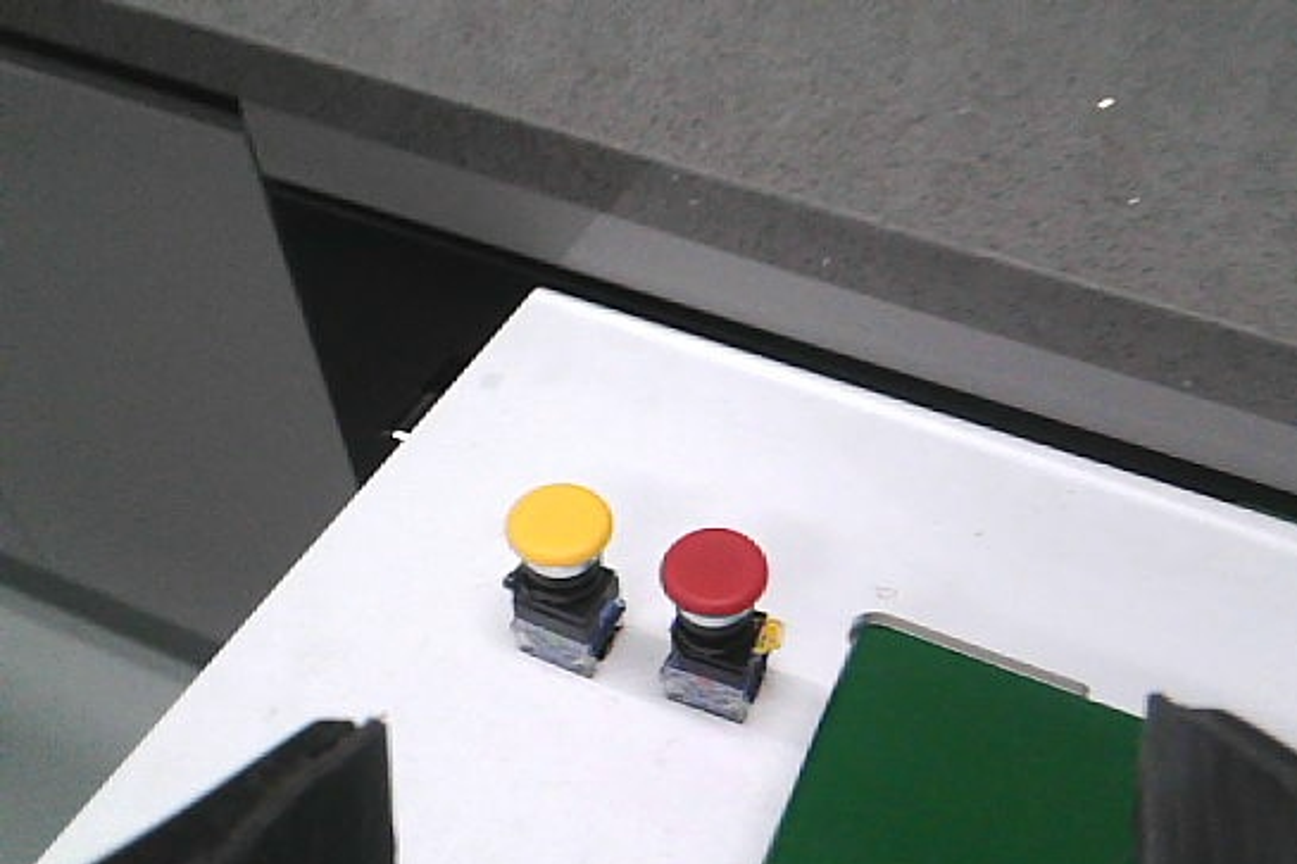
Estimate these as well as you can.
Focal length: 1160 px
Is the yellow button at <558, 522> under 2.2 in wide? Answer yes or no.
Answer: yes
Is the red button at <710, 570> less wide than 0.62 in? Answer yes or no.
Answer: no
